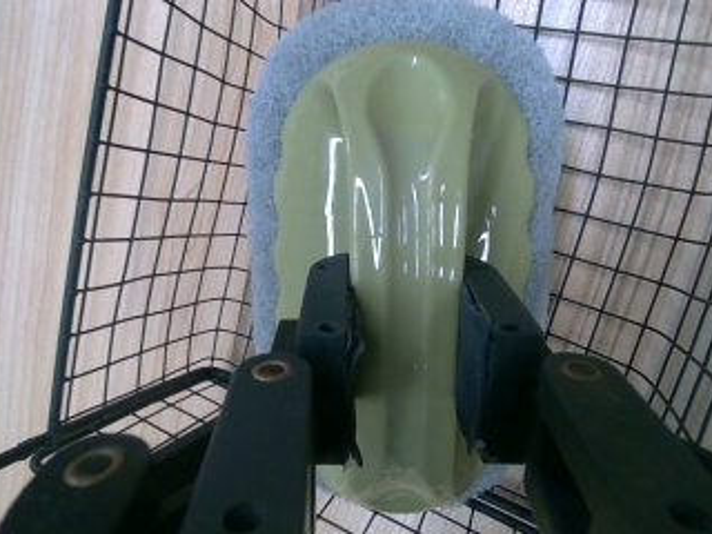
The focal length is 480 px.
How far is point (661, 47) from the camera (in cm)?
13.6
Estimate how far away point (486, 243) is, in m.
0.10
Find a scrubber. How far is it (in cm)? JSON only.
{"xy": [406, 123], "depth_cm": 8.8}
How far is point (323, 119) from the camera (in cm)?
9.7
